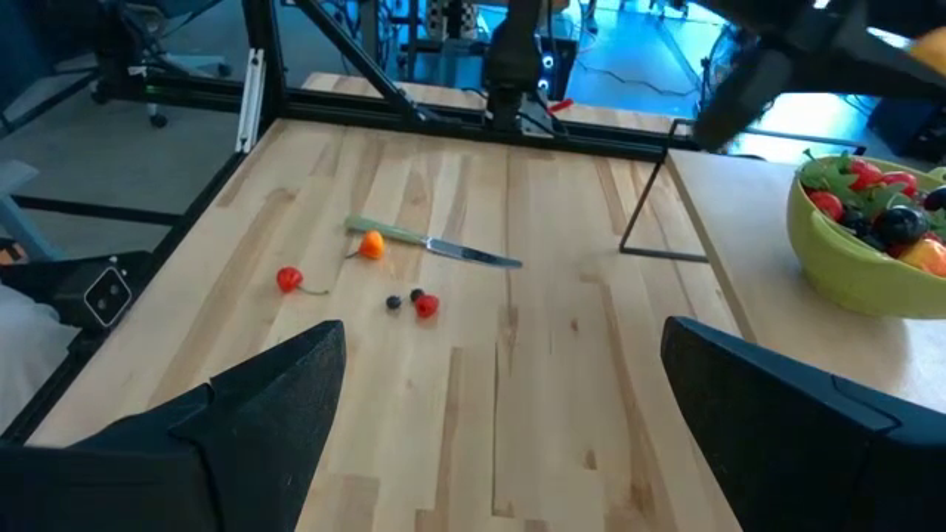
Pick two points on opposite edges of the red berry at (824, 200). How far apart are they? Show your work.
Physical size ≈ 2.3 cm
Edge pixels: (814, 192), (841, 214)
Apparent size = sqrt((841 - 814)^2 + (214 - 192)^2) = 35 px
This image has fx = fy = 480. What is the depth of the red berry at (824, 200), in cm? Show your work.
Depth = focal length * physical size / apparent size = 480 * 2.3 / 35 = 31.5 cm
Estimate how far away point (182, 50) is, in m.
2.589
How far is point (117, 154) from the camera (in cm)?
206.5
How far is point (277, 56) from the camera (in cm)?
69.9
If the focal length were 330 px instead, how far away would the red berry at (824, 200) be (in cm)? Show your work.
Depth = focal length * physical size / apparent size = 330 * 2.3 / 35 = 21.7 cm
